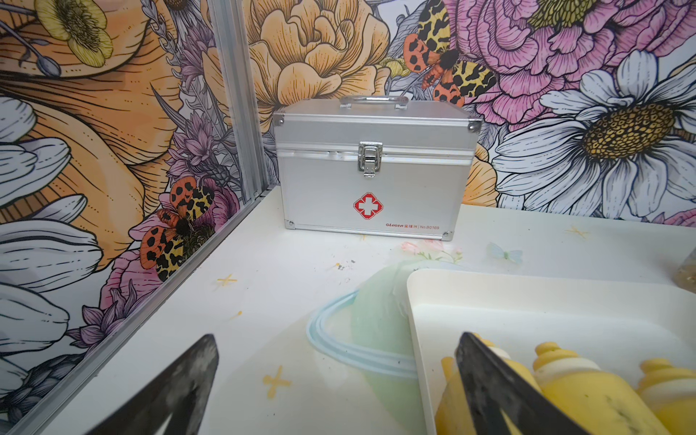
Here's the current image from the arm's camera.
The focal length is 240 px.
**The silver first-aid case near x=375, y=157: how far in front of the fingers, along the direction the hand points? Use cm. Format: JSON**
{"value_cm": 23.5}

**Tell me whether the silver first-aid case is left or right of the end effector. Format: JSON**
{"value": "right"}

